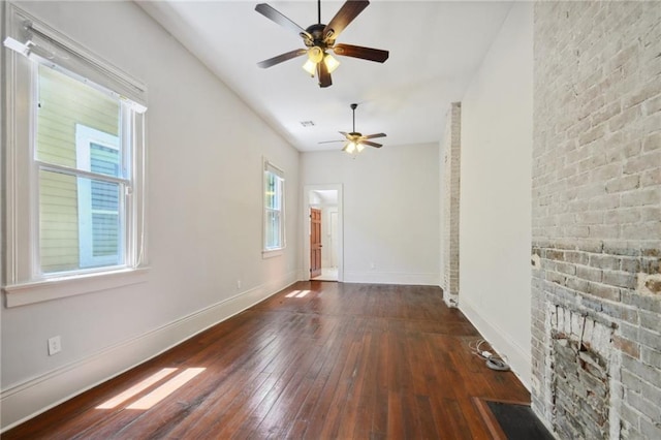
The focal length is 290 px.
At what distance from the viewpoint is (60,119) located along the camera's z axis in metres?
2.06

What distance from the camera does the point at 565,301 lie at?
1.69 m

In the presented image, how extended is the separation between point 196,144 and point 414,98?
3.19m

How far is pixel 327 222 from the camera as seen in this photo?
1005 centimetres

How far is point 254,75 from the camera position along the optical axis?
3.72 metres

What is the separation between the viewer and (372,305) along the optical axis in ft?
15.8

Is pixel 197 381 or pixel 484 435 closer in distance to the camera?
pixel 484 435

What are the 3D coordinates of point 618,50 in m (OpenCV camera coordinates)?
(1.31, -0.78, 1.30)

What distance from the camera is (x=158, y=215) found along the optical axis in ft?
9.30

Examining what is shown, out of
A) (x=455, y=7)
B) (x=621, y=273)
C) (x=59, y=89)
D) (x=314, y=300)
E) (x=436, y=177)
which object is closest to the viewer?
(x=621, y=273)

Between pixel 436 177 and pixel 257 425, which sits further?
pixel 436 177

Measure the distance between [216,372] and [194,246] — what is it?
1476 mm

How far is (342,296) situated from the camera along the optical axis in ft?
17.8

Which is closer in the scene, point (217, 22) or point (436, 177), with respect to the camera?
point (217, 22)

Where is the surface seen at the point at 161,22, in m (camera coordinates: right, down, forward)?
(-1.66, -1.94, 2.80)

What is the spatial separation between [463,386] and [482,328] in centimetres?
131

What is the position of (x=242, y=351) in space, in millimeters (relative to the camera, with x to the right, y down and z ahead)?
(-902, 1346, 2914)

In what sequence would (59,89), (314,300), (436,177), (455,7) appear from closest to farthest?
(59,89) → (455,7) → (314,300) → (436,177)

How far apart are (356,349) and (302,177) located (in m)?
5.08

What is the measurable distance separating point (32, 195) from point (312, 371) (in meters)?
2.41

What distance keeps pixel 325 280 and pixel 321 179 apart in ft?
8.38

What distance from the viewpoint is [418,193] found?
6672mm

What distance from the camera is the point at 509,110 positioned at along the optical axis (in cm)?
260
